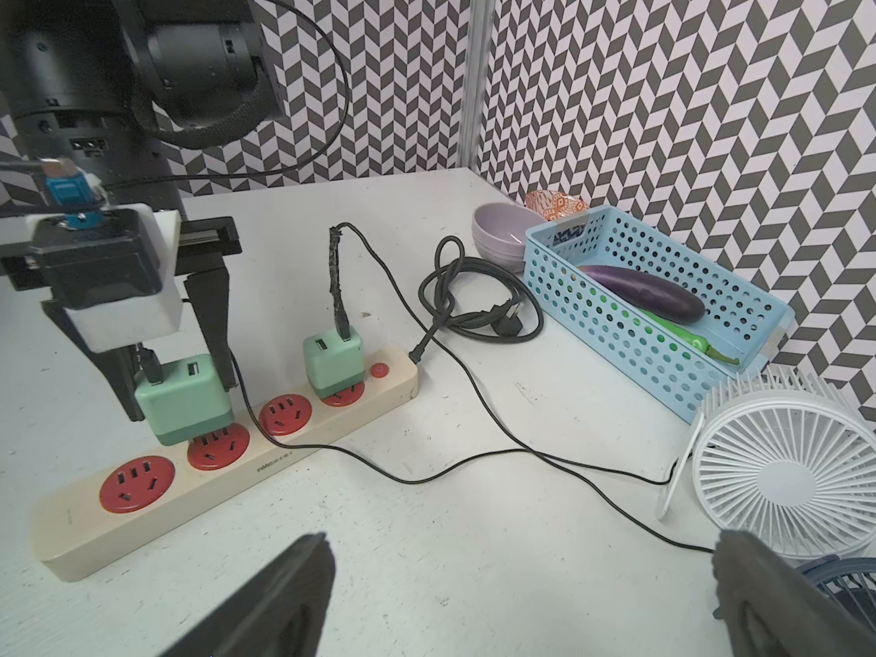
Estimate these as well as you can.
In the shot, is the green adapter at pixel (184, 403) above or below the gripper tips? The green adapter at pixel (184, 403) appears above the gripper tips in the shot.
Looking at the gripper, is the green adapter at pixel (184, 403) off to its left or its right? Going by the photo, left.
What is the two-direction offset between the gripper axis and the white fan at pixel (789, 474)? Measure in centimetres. Move the gripper 21.1 centimetres right and 14.2 centimetres down.
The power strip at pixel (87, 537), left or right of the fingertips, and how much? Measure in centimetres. Should be 24.8 centimetres left.
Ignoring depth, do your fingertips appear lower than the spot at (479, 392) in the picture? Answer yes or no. Yes.
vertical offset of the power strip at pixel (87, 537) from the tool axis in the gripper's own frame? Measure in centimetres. Move 12.6 centimetres down.
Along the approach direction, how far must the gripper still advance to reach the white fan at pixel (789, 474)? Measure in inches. Something like 6.1 inches.
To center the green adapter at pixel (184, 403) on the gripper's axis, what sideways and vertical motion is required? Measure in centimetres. You'd move 20.6 centimetres left and 7.2 centimetres down.
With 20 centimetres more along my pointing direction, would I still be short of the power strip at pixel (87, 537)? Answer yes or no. No
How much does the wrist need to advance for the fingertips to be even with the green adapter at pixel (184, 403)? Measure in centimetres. 14.0 centimetres from the fingertips.
